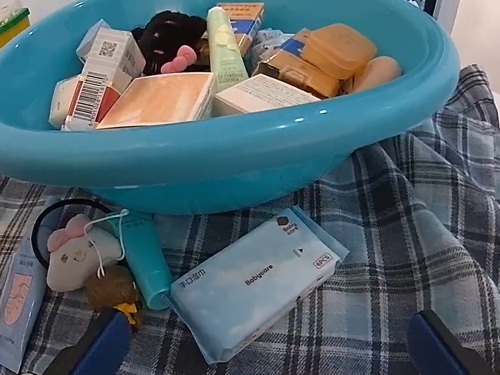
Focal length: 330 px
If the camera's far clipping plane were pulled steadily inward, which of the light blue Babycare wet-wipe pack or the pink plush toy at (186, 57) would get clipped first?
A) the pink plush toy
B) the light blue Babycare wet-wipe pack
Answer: A)
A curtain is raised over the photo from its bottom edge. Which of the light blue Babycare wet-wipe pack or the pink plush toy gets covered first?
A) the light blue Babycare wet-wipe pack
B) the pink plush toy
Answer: A)
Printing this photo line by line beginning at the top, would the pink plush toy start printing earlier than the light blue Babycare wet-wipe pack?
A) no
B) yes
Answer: B)
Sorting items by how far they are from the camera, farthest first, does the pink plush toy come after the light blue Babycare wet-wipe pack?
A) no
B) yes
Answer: A)
